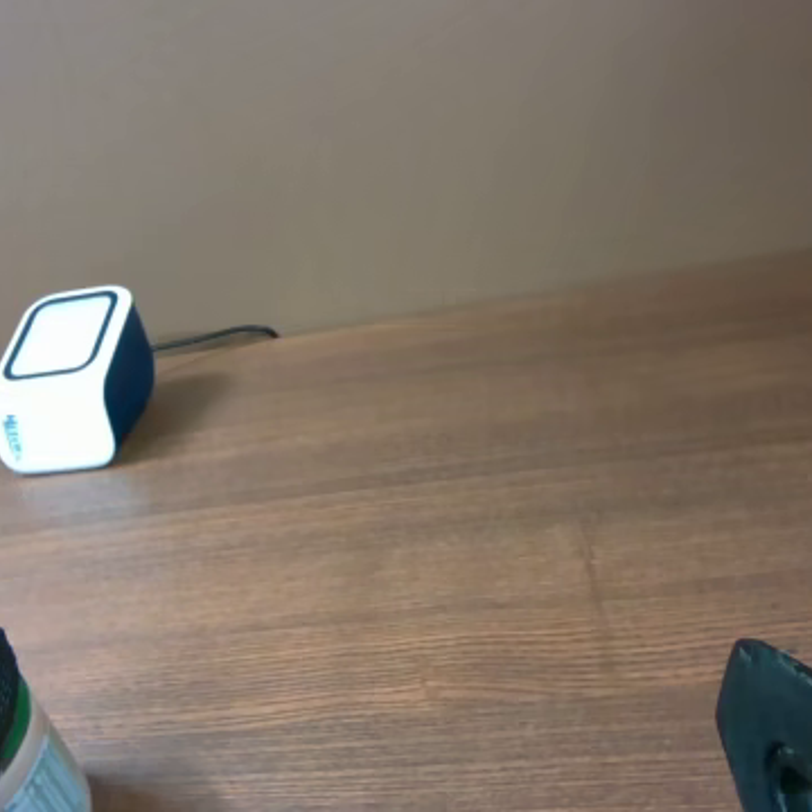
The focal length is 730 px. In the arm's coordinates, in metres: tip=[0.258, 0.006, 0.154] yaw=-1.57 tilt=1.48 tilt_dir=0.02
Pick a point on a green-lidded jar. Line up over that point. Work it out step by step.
Green-lidded jar: pixel (41, 779)
Spot straight below the gripper: below the picture
Gap right in the picture ≈ -0.125 m
Gap up in the picture ≈ 0.071 m
Picture right, in the arm's axes = (cos(yaw), sin(yaw)) = (cos(-1.57), sin(-1.57)) = (0.001, -1.000)
Picture up, in the arm's axes = (-sin(yaw), cos(yaw)) = (1.000, 0.001)
Move = gap right × picture right + gap up × picture up = -0.125 × (0.001, -1.000) + 0.071 × (1.000, 0.001) = (0.071, 0.125) m
Goal = tip + move = (0.258, 0.006) + (0.071, 0.125) = (0.329, 0.131) m
Length of the move = √(0.071² + 0.125²) = 0.144 m
Already lined up (within 0.02 m)? 0.144 ≥ 0.02, so no
